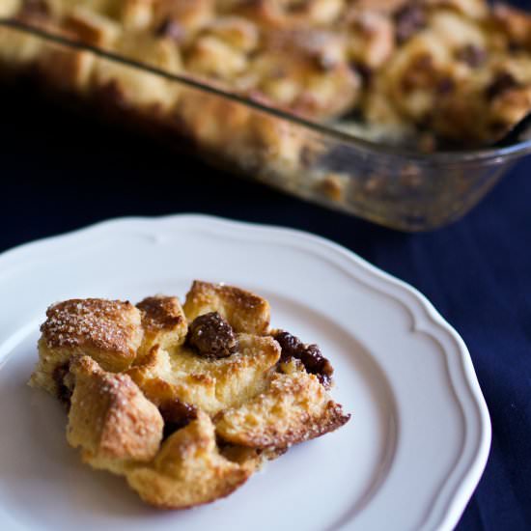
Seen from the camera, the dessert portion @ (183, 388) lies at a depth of 40 centimetres.
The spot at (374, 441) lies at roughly 42 centimetres from the camera.
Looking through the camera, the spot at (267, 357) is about 42 centimetres away.
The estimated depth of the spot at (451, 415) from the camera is 42 centimetres.
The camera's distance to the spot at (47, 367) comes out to 42 centimetres.
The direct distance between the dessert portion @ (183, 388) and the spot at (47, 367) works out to 5 centimetres.
